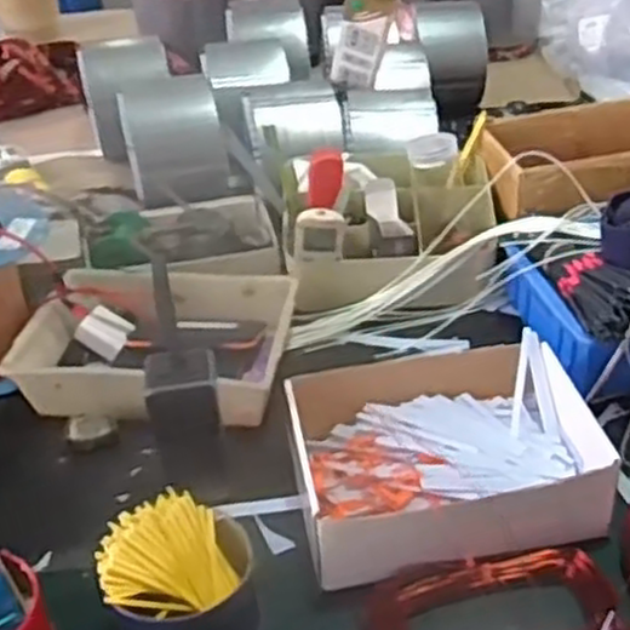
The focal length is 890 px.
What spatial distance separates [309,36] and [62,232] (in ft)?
1.830

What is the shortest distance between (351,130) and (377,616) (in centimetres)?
61.3

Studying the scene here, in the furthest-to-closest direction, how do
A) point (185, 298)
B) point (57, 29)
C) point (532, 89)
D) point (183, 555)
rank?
point (57, 29)
point (532, 89)
point (185, 298)
point (183, 555)

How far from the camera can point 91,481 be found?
82.1 cm

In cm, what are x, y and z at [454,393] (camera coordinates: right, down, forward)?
(13.0, 7.2, 80.8)

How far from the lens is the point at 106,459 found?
84.7 cm

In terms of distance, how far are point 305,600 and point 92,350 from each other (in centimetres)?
37.8

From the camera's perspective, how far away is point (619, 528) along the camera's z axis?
27.89 inches

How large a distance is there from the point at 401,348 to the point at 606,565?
33.2 centimetres

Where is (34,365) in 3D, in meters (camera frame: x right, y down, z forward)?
(-0.260, 0.048, 0.879)

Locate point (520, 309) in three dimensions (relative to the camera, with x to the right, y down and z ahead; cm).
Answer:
(22.4, -0.6, 94.9)

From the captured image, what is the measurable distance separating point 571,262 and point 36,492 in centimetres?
54.5

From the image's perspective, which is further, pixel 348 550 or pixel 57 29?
pixel 57 29

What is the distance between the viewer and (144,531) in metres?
0.645

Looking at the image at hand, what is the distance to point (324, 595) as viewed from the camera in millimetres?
664

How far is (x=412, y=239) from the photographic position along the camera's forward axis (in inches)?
37.65

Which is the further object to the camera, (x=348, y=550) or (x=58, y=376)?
(x=58, y=376)

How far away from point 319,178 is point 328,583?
424 millimetres

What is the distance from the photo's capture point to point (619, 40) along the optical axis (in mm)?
1456

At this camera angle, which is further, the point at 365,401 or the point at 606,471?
the point at 365,401

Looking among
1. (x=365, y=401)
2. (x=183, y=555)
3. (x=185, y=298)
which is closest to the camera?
(x=183, y=555)

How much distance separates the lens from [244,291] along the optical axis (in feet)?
3.049

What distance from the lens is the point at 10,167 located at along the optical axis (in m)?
1.245
